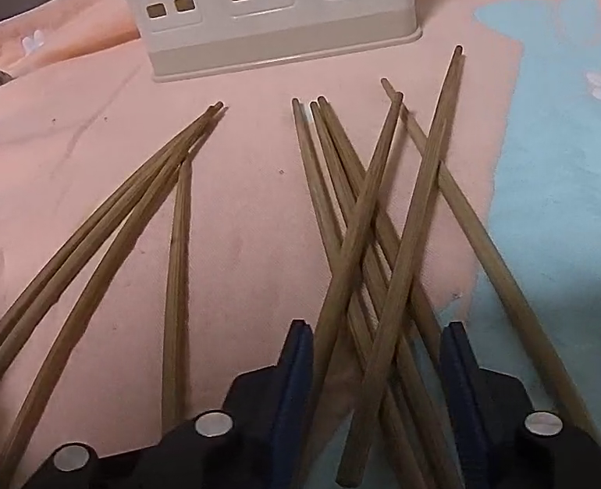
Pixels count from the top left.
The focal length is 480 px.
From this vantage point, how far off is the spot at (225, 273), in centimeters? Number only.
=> 19.2
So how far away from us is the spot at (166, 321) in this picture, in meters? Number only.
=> 0.178
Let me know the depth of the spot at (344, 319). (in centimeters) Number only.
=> 16.6
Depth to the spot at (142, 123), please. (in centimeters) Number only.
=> 28.7
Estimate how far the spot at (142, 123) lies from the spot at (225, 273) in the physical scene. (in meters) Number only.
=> 0.147
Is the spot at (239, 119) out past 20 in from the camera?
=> No.
